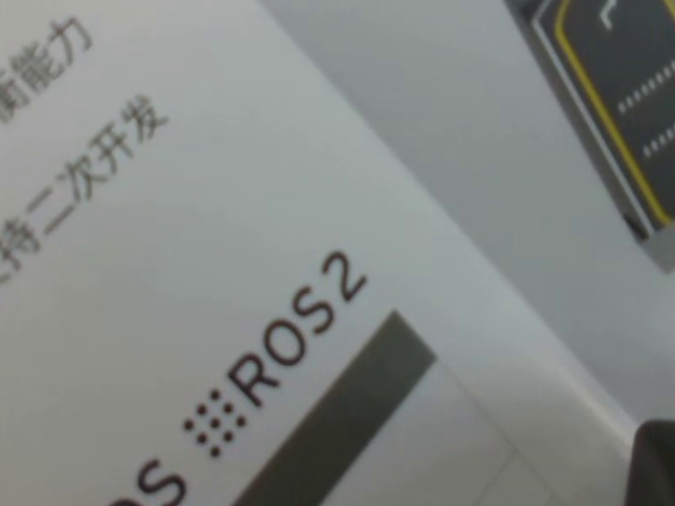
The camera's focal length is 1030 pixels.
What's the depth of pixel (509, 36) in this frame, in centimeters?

Somewhere near 12.4 centimeters.

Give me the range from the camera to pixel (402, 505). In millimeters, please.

110 millimeters, roughly.

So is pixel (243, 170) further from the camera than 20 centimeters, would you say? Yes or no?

No

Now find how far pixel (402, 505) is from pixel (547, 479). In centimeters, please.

That's roughly 1.9 centimeters.

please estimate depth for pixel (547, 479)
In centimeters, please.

Roughly 12.0 centimeters from the viewpoint.

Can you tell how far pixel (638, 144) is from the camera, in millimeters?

131 millimeters from the camera.

